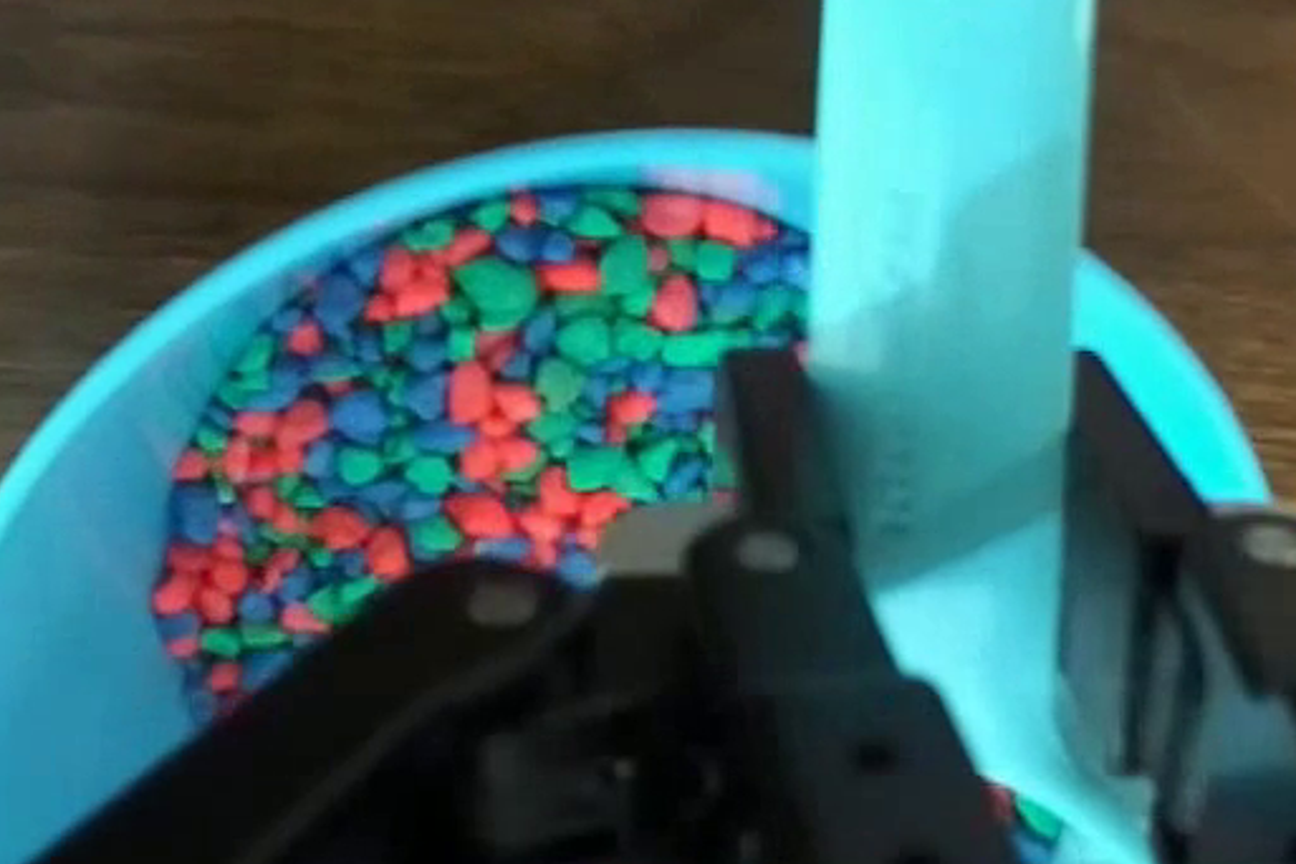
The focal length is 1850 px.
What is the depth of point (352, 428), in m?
0.262
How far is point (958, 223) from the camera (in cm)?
15.2
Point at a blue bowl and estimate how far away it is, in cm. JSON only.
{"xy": [54, 718], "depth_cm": 24.4}
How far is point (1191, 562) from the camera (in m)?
0.128
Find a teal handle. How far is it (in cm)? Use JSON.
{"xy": [951, 120], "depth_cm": 15.1}
